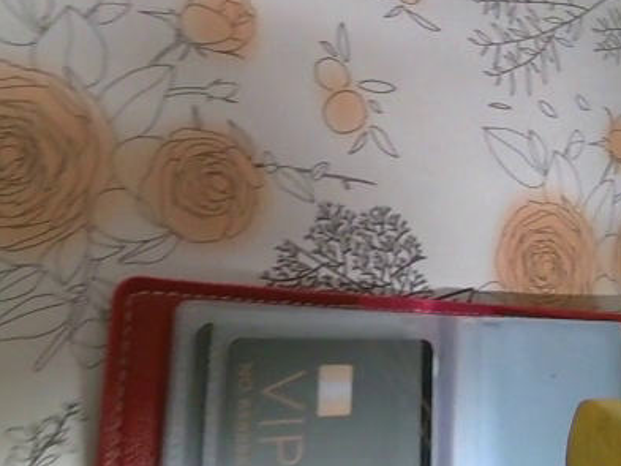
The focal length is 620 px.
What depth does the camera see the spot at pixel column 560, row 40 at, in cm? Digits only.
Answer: 19.6
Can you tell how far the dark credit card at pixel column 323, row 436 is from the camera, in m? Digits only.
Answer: 0.148
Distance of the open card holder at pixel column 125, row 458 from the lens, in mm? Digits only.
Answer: 126
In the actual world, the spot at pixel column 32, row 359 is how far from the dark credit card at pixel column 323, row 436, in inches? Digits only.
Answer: 2.7
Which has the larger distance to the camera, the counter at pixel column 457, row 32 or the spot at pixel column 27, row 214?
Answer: counter at pixel column 457, row 32
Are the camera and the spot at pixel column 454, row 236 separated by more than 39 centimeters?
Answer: Nope
